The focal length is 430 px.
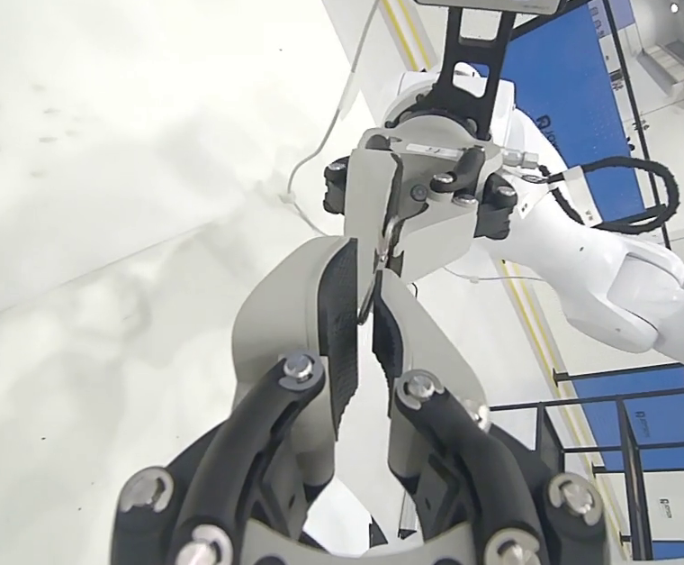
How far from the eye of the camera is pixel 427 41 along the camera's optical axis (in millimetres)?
2809

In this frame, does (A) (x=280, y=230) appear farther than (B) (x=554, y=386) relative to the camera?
No

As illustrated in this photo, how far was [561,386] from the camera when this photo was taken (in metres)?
4.266

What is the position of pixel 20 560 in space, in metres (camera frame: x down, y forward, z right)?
(0.132, 0.201, -0.154)

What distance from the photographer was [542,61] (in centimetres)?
261.7

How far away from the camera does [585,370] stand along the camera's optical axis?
4345 millimetres

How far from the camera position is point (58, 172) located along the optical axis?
0.247 metres

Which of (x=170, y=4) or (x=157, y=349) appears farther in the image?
(x=170, y=4)

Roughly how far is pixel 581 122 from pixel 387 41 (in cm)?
138.2

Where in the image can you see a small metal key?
(388, 245)

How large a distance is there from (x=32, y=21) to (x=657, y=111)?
7.704m

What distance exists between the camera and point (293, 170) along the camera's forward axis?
0.431 meters

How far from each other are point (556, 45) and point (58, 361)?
10.190 ft

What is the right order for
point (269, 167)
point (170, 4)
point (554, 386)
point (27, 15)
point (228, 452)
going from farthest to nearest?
point (554, 386)
point (269, 167)
point (170, 4)
point (27, 15)
point (228, 452)

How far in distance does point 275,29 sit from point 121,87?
23.0 centimetres

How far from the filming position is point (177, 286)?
0.301 meters

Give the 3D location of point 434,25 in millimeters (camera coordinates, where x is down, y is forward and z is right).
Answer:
(-1665, 2728, 597)

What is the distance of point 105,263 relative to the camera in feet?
0.857
